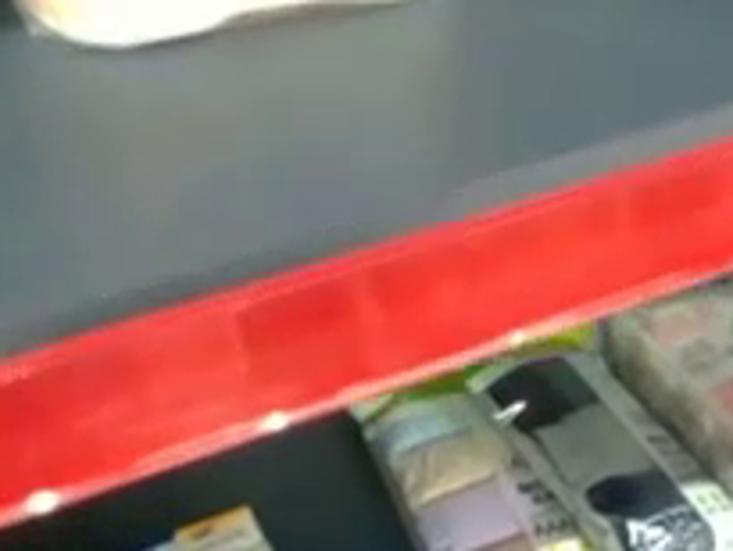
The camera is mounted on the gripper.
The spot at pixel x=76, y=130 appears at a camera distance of 0.34 m.
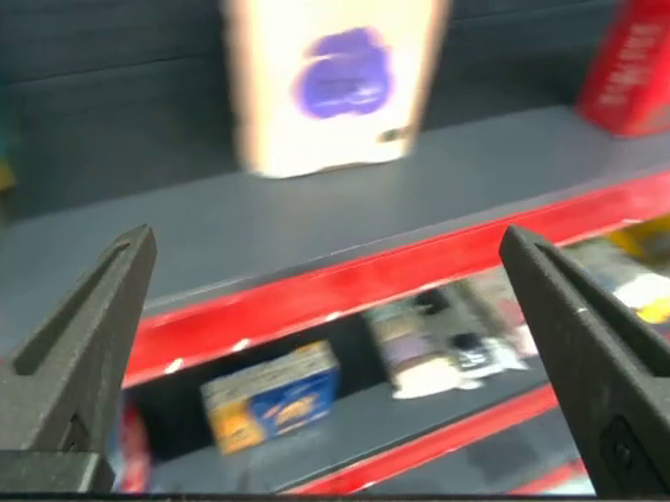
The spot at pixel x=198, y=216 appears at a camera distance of 0.37 m.
